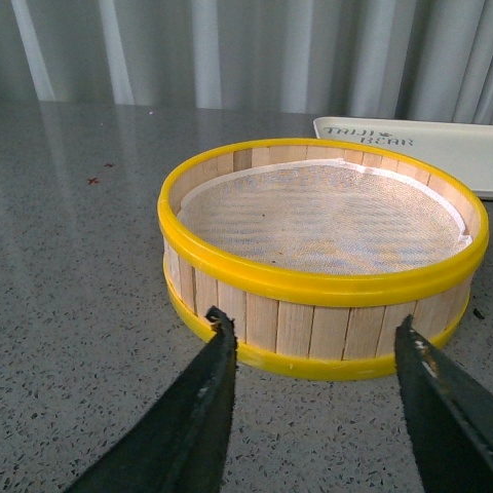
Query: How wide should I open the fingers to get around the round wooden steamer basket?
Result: 17.0 cm
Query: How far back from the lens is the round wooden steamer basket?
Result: 20.3 cm
